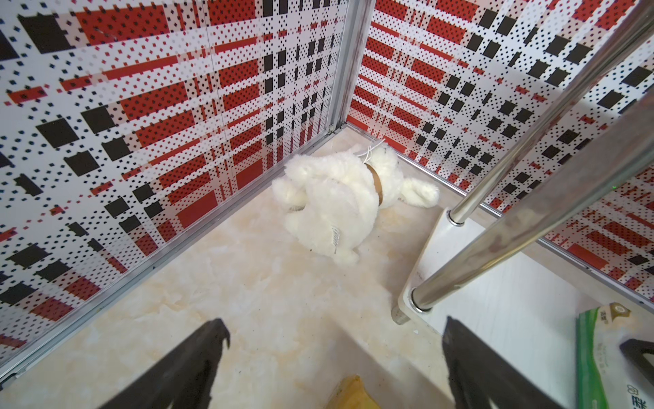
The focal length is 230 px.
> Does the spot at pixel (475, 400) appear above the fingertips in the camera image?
No.
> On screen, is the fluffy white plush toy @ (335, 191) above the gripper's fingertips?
Yes.
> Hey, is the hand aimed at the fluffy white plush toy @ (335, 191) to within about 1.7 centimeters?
No.
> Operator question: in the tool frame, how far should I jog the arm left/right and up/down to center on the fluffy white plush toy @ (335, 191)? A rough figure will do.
You'd move 1 centimeter to the right and 3 centimeters down.
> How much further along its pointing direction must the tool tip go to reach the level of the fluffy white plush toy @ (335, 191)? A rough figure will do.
21 centimeters in the pointing direction.
